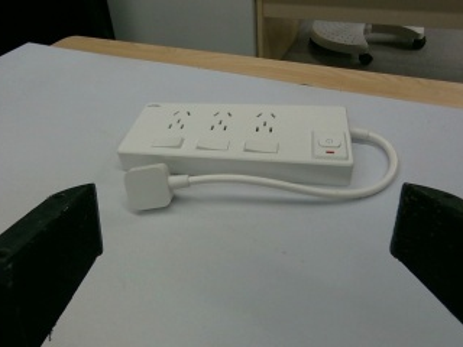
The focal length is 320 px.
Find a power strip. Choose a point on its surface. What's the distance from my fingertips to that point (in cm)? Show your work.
Where the fingertips would meet: at (241, 191), depth ≈ 11.2 cm
Power strip: at (279, 142), depth ≈ 28.1 cm
Ahead = object depth - fingertip depth = 28.1 - 11.2 = 16.9 cm
Right of the fingertips ≈ 4.8 cm
Down from the fingertips ≈ -3.4 cm
Distance = sqrt(ahead^2 + right^2 + down^2) = sqrt(16.9^2 + 4.8^2 + (-3.4)^2) = 17.9 cm
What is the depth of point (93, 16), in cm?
146.6
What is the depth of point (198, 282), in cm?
22.0
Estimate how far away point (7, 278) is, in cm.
5.8
